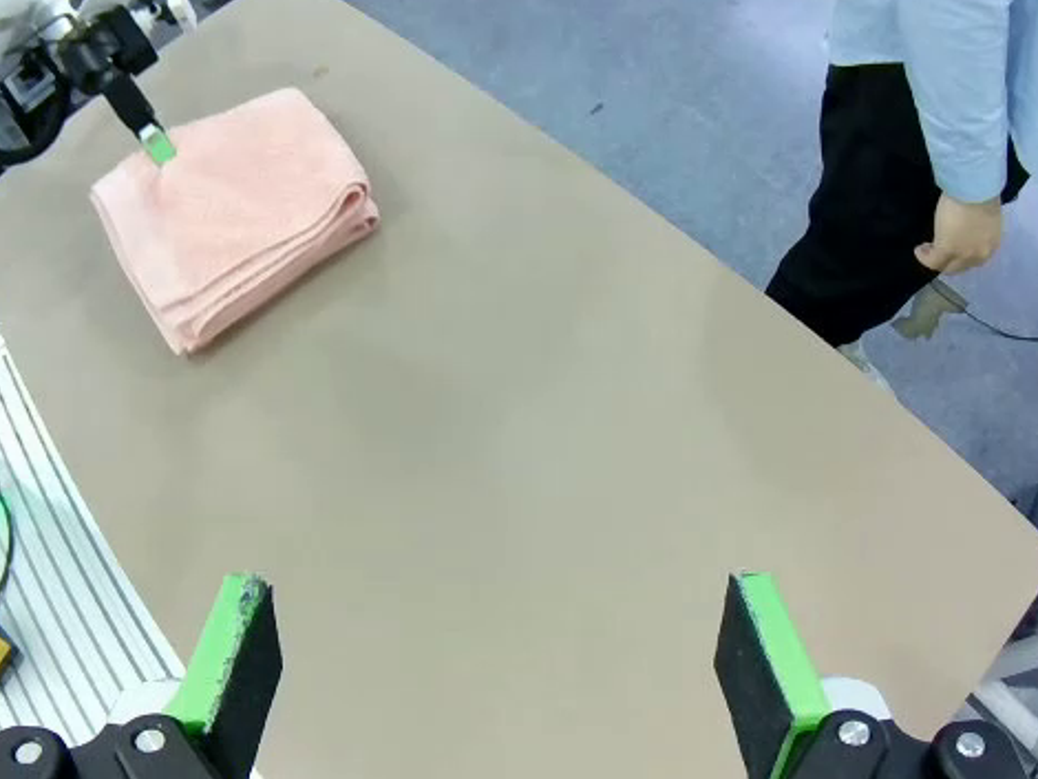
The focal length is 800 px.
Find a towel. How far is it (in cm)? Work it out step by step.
Location: (261, 195)
Edges: (129, 274), (343, 141)
Apparent span = sqrt((343 - 129)^2 + (274 - 141)^2) = 252 px
True span: about 24.6 cm
Distance = focal length * true span / apparent span = 800 * 24.6 / 252 = 78.1 cm
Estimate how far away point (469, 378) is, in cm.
69.6
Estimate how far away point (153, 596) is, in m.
0.645
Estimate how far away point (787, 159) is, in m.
1.841
